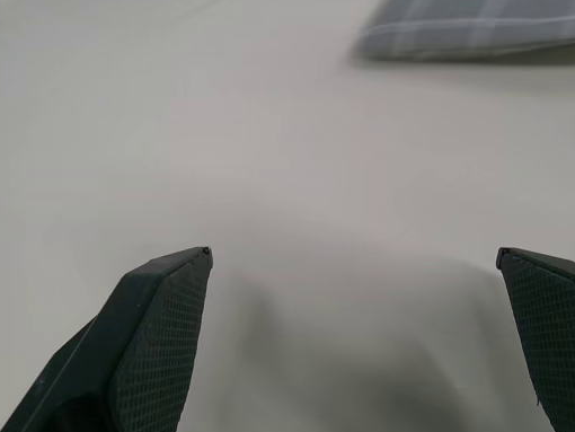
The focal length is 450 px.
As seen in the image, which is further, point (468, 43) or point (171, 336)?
point (468, 43)

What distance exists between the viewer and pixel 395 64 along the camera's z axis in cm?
18.8

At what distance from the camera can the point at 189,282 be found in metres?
0.090

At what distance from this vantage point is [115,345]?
0.062 meters

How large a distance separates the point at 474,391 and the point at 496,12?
5.82 inches

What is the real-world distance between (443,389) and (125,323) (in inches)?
2.82

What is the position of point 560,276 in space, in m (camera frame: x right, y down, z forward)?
(0.047, 0.011, 0.074)

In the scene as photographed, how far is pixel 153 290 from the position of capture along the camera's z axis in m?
0.072

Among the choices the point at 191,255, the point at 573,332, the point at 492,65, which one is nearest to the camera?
the point at 573,332

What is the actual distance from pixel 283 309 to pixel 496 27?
5.37 inches

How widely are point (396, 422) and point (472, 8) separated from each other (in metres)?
0.163

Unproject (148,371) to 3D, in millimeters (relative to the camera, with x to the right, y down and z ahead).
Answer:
(-21, 23, 67)

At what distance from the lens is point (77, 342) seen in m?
0.069

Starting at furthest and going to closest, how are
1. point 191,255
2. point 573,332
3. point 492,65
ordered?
1. point 492,65
2. point 191,255
3. point 573,332

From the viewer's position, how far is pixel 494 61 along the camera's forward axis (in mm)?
170

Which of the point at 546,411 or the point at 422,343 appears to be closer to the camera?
the point at 546,411

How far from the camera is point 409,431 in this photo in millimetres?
97

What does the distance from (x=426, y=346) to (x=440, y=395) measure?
1.1cm

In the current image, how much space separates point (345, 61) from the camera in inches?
7.95

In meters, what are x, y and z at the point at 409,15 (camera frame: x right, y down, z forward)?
(0.053, -0.087, 0.191)

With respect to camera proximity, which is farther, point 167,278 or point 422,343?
point 422,343

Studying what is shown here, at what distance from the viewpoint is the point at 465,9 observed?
7.11 inches
